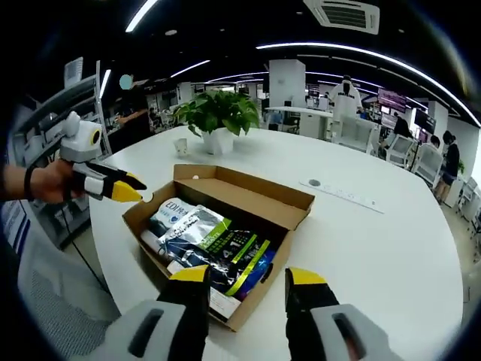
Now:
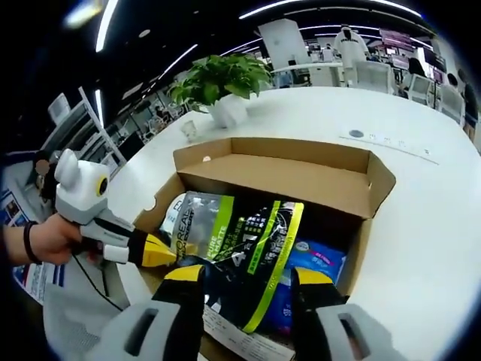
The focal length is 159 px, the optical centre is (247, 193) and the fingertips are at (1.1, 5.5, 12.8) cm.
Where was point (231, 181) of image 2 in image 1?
[212, 195]
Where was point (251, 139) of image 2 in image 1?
[231, 171]
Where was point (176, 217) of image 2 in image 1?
[168, 213]
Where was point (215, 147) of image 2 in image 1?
[204, 170]
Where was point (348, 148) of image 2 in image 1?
[298, 192]
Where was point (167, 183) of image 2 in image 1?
[165, 187]
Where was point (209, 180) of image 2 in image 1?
[195, 191]
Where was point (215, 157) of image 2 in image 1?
[202, 177]
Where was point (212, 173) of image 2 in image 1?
[201, 188]
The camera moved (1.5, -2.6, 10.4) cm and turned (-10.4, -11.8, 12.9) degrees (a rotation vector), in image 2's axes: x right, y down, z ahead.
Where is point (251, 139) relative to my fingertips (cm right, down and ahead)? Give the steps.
Match in image 1: (231, 171)
Lens distortion: small
Corrected for the turn = (231, 171) rotated by (10.4, 11.8, -12.9) degrees = (256, 141)
Shift in x = 256 - 251 = 5 px, too small to triangulate
Estimated depth ≈ 32.2 cm
Right of the camera ≈ 0.9 cm
Down from the camera ≈ -11.5 cm
From the fingertips = (right, down, depth) - fingertips = (0.9, -11.5, 32.2) - (1.1, 5.5, 12.8) = (-0.2, -17.0, 19.4) cm
Would the fingertips close on that exact spot? no
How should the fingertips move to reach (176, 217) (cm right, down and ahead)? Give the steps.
Match in image 1: (168, 213)
Lens distortion: too large to triangulate
Estimated depth ≈ 21.9 cm
Right of the camera ≈ -10.6 cm
Down from the camera ≈ 3.6 cm
From the fingertips = (right, down, depth) - fingertips = (-10.6, 3.6, 21.9) - (1.1, 5.5, 12.8) = (-11.7, -1.9, 9.1) cm
Would the fingertips close on that exact spot? no
